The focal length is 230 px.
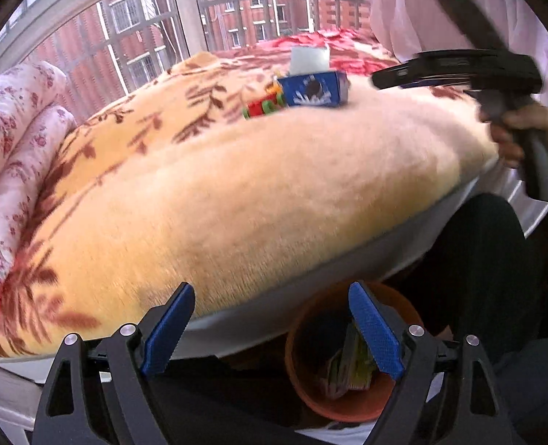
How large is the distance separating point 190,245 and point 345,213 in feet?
0.37

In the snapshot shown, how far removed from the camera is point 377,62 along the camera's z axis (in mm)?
444

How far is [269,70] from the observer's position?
406mm

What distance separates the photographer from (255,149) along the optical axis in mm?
189

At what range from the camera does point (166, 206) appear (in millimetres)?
162

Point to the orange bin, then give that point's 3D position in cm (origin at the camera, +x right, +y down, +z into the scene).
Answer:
(344, 406), at (12.9, 33.3, 29.1)

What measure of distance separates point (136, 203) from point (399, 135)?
0.830ft

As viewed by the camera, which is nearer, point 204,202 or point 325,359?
point 204,202

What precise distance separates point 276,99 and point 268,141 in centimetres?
11.5

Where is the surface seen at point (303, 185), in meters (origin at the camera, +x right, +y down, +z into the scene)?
(0.021, -0.026, 0.160)

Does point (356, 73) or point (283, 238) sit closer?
point (283, 238)

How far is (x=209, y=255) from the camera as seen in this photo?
14.6cm

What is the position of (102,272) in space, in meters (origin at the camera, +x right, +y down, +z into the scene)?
(-0.131, 0.038, 0.132)

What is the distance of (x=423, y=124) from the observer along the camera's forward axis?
203mm

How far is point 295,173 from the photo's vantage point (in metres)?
0.17

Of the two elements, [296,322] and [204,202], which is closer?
[204,202]

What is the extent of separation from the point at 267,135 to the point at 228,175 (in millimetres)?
62

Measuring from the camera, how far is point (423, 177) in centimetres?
16.9
